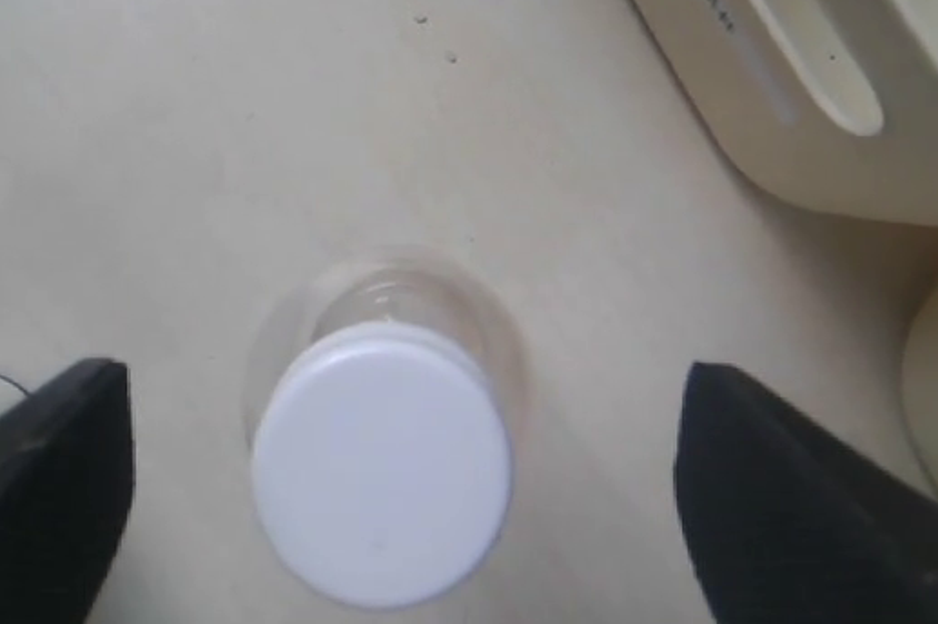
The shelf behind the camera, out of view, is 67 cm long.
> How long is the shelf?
67 cm
> In image space from the wrist cam, does the gripper go up or down toward the white cap at pixel (380, 463)?
down
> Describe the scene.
A clear container with a round white lid stands on a pale surface, seen from above between two dark gripper fingers. A beige object with long rounded slots is at the top right, and part of another beige object shows at the right edge.
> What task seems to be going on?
Grasping a capped container
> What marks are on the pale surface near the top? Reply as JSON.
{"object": "pale surface", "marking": "a few small dark specks"}
